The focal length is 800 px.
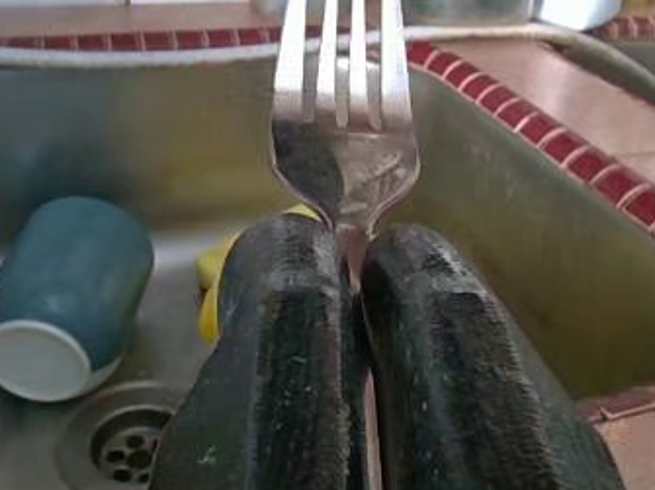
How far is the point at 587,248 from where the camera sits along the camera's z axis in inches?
14.15

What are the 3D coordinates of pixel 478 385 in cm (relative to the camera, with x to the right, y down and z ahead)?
(1.3, 1.2, 6.8)

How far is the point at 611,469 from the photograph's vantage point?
0.065 meters

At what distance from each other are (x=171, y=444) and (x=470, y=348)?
0.027m

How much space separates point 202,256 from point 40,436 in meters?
0.148

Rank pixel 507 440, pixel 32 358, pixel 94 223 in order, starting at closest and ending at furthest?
pixel 507 440, pixel 32 358, pixel 94 223

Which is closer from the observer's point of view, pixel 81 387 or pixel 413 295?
pixel 413 295

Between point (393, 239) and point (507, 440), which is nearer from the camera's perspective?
point (507, 440)

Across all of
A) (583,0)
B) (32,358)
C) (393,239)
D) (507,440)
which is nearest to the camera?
(507,440)

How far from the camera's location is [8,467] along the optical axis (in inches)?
15.20

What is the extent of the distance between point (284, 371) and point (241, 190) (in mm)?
448

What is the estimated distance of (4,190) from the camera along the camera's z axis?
0.450 metres

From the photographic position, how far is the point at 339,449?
0.202 ft

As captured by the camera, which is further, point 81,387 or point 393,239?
point 81,387

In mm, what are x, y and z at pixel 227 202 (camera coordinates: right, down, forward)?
(-65, -28, 510)

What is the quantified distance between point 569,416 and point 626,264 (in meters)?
0.291

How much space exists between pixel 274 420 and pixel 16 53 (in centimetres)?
40.5

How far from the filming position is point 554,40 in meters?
0.516

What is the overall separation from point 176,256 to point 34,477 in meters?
0.167

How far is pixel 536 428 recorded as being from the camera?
64 millimetres

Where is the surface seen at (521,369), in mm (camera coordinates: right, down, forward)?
(17, 11, 69)

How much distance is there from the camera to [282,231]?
0.096 meters

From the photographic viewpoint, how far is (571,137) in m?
0.383
